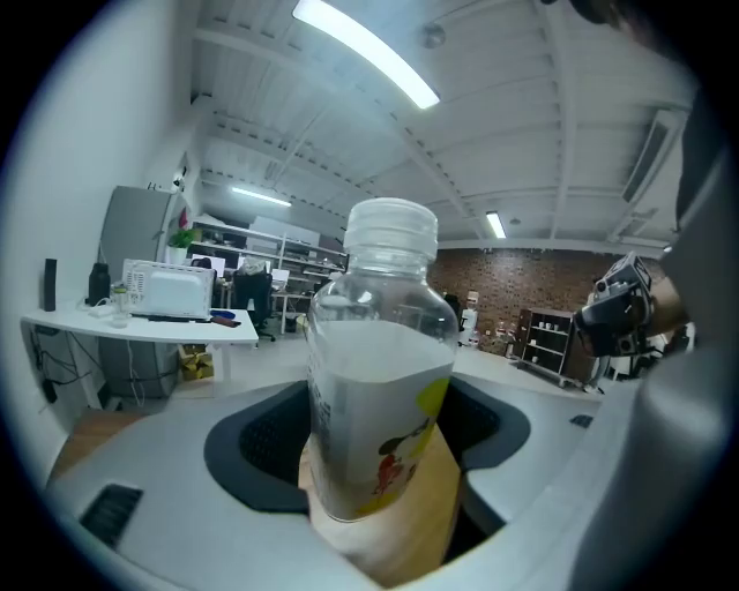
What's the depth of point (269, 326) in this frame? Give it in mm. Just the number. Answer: 2987
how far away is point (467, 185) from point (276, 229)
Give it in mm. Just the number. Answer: 4684
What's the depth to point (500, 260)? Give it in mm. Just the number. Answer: 3603
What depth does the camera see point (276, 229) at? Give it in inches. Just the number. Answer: 173.4
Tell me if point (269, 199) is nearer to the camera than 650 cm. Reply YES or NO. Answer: YES.
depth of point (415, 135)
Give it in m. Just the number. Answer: 1.637
